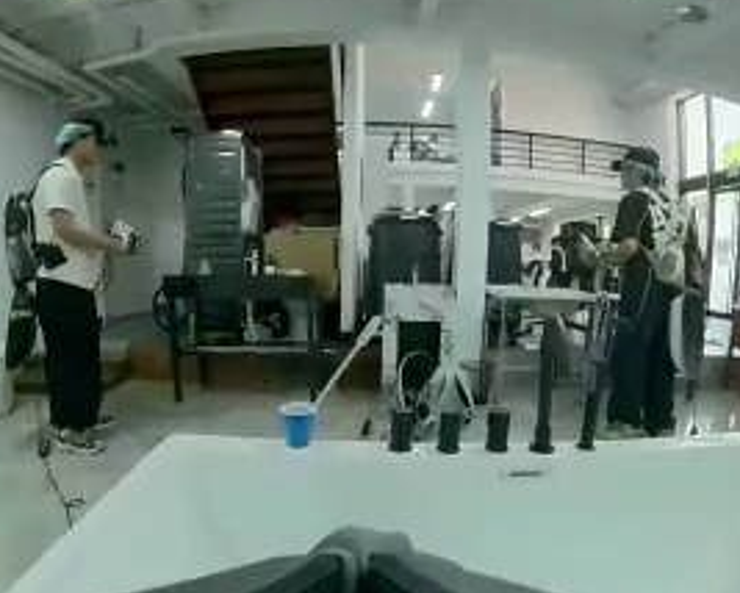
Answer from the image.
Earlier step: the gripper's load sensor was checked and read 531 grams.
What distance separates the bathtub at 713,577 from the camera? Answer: approx. 0.72 metres
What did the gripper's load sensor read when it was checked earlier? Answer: 531 grams
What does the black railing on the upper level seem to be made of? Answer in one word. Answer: Metal
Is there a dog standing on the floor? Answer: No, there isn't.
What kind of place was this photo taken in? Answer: It is a large indoor room with white walls, a staircase and a railed upper level.
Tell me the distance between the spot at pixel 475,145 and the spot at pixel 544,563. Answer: approx. 2.76 metres
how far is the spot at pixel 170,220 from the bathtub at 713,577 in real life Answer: approx. 5.40 metres
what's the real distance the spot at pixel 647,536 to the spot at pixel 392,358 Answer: approx. 1.86 metres
